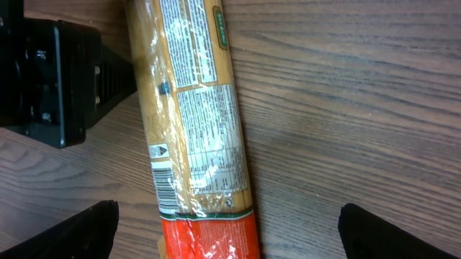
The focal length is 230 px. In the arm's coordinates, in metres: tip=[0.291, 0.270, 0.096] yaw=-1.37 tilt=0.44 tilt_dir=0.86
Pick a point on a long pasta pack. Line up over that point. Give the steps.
Long pasta pack: pixel (178, 35)
Spot straight below the gripper: (263, 161)
Offset right in the picture ≈ -0.061 m
Offset up in the picture ≈ 0.097 m
Picture right, in the arm's axes = (cos(yaw), sin(yaw)) = (cos(-1.37), sin(-1.37)) = (0.199, -0.980)
Picture up, in the arm's axes = (-sin(yaw), cos(yaw)) = (0.980, 0.199)
Move = offset right × picture right + offset up × picture up = -0.061 × (0.199, -0.980) + 0.097 × (0.980, 0.199) = (0.083, 0.079) m
Goal = tip + move = (0.291, 0.270) + (0.083, 0.079) = (0.374, 0.349) m
Length of the move = √(0.083² + 0.079²) = 0.115 m
Lined up to begin with (within 0.02 m)? 0.115 ≥ 0.02, so no
